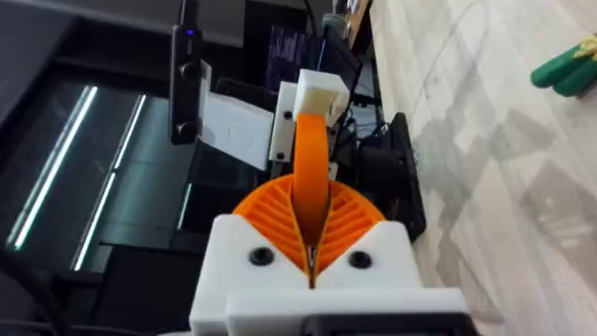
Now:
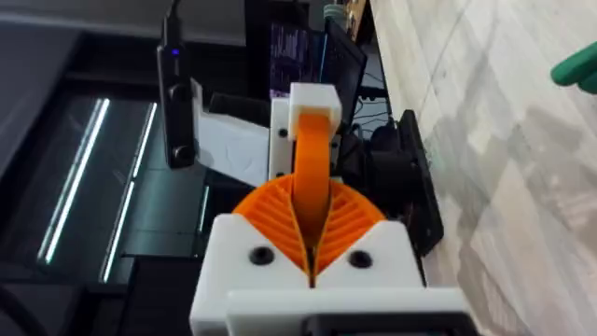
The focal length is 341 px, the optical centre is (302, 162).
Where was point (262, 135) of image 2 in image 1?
[266, 118]
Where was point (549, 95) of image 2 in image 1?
[529, 99]
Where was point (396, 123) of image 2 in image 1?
[388, 125]
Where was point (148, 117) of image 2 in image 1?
[136, 108]
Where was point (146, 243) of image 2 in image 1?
[123, 235]
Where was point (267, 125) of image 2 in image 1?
[270, 109]
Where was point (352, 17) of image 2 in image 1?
[349, 27]
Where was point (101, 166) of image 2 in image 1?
[83, 154]
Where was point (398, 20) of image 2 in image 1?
[396, 29]
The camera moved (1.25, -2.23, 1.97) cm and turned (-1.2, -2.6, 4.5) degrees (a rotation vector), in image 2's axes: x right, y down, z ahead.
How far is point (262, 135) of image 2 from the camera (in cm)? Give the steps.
In image 1: (266, 118)
Lens distortion: small
With the camera's turn undone = (266, 118) rotated by (1.2, 2.6, -4.5) degrees = (278, 113)
Disparity in y = 113 - 135 = -22 px
Pixels from centre = 113 - 162 = -49 px
Depth = (focal length × move down - pixels from centre × move ahead) / disparity = (341 × (-2.23) - (-49) × 1.97) / (-22) = (-760.43 - (-96.53)) / (-22) = -663.9 / (-22) = 30.2 cm
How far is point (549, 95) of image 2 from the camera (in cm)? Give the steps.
In image 1: (529, 99)
Lens distortion: small
With the camera's turn undone = (529, 99) rotated by (1.2, 2.6, -4.5) degrees = (547, 71)
Disparity in y = 71 - 95 = -24 px
Pixels from centre = 71 - 162 = -91 px
Depth = (focal length × move down - pixels from centre × move ahead) / disparity = (341 × (-2.23) - (-91) × 1.97) / (-24) = (-760.43 - (-179.27)) / (-24) = -581.16 / (-24) = 24.2 cm
